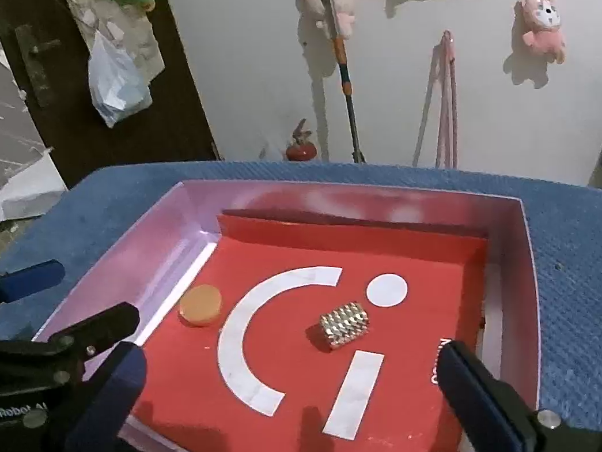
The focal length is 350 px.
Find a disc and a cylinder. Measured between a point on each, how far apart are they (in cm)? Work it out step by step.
Disc: pixel (201, 304), depth ≈ 28.7 cm
Cylinder: pixel (344, 324), depth ≈ 23.3 cm
Gap across the image ≈ 11.1 cm
Depth gap = 28.7 − 23.3 = 5.4 cm
Straight-line distance = √(gap across the image² + depth gap²) = √(11.1² + 5.4²) = 12.3 cm
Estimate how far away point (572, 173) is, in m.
1.147
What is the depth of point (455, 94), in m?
1.144
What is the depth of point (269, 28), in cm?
119.3
